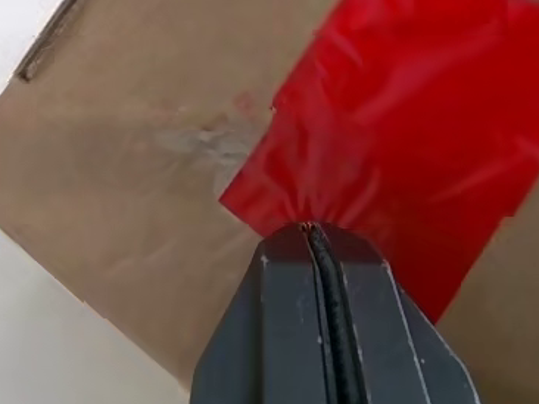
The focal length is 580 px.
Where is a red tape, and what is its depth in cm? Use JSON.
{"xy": [427, 105], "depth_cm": 10.3}
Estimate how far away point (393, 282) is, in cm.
7.3
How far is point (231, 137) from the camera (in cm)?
10.9
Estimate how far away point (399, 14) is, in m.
0.107
